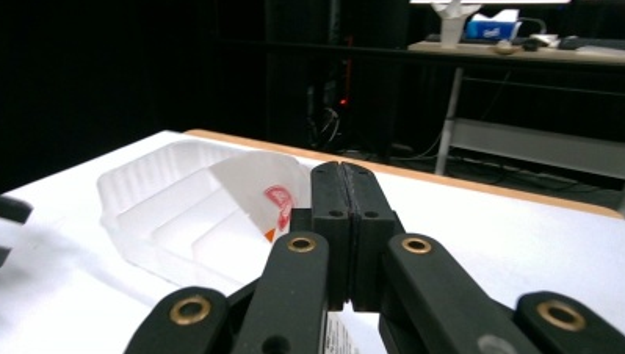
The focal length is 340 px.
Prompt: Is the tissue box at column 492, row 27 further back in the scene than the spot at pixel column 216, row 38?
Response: no

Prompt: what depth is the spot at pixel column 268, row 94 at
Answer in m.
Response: 1.627 meters

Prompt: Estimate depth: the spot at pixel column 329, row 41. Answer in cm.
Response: 204.4 centimeters

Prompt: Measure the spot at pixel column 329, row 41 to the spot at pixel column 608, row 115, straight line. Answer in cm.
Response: 142.4 centimeters

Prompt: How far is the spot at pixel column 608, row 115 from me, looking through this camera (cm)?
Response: 149.8 centimeters

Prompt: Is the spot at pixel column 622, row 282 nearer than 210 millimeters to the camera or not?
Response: no

